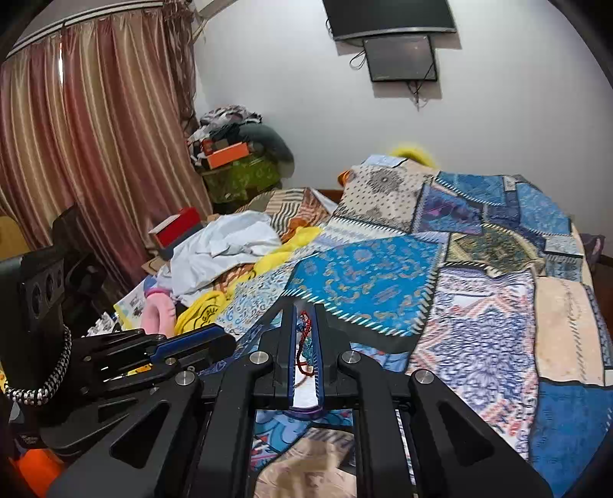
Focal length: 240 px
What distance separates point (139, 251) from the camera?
~145.1cm.
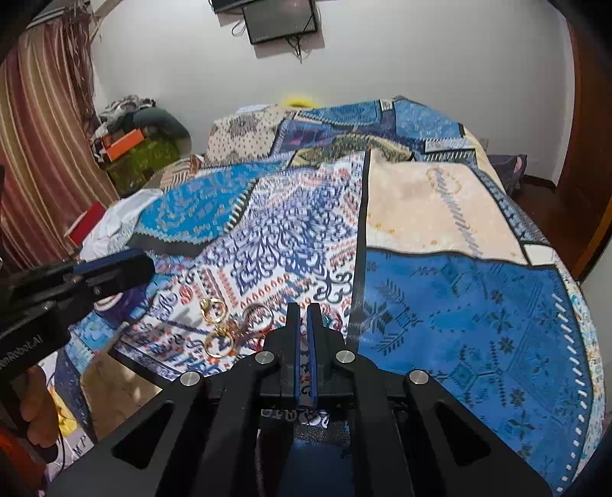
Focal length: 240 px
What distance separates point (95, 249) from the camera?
~62.7cm.
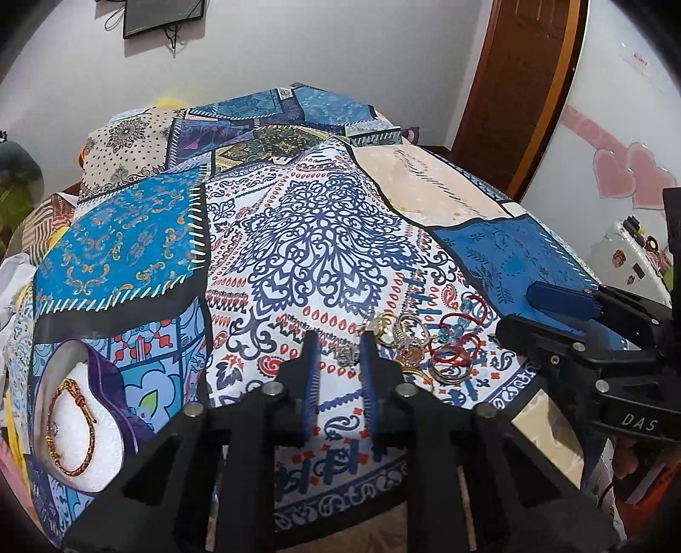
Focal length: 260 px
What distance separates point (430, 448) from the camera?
~5.3cm.
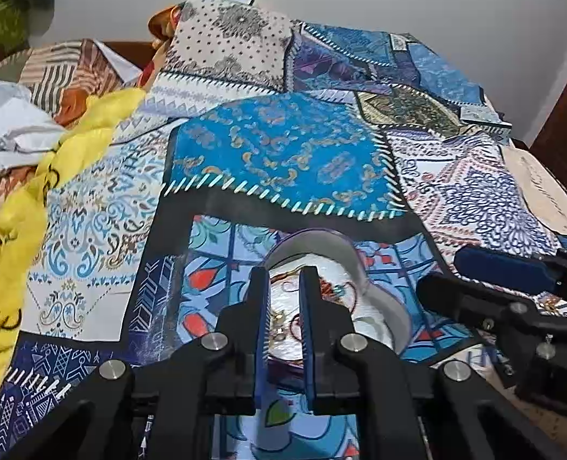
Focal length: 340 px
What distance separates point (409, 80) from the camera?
~67.5cm.
